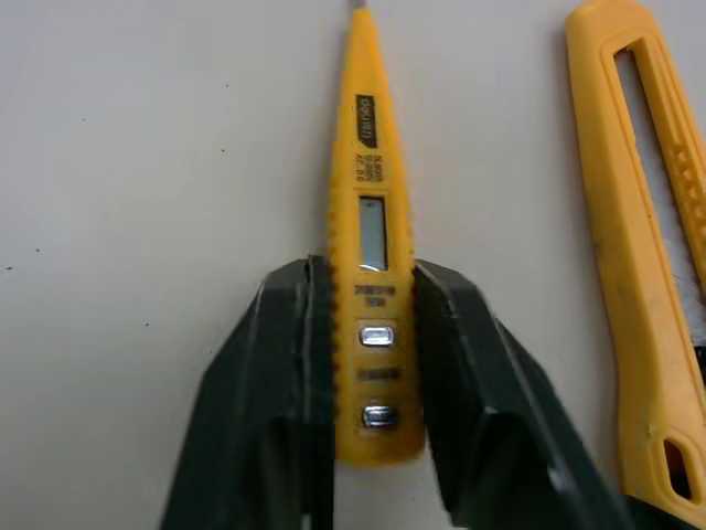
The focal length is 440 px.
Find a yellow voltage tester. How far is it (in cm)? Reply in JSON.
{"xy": [378, 400], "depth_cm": 8.1}
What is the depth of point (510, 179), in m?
0.106
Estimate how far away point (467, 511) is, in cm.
6.5
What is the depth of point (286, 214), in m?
0.097
